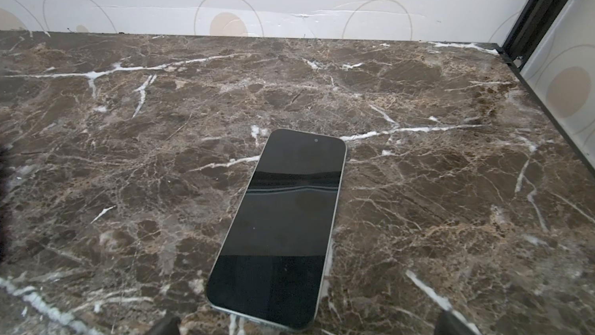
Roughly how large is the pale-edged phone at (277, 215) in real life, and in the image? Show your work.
Physical size: about 14.2 cm
Edge pixels: (257, 321), (294, 130)
Apparent size = sqrt((294 - 257)^2 + (321 - 130)^2) = 195 px
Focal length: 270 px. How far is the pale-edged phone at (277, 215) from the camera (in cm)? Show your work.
Distance = focal length * physical size / apparent size = 270 * 14.2 / 195 = 19.7 cm
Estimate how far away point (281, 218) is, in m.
0.194
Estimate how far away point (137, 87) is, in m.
0.295
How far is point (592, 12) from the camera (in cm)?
30.6
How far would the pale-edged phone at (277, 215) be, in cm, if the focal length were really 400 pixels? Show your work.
Distance = focal length * physical size / apparent size = 400 * 14.2 / 195 = 29.1 cm
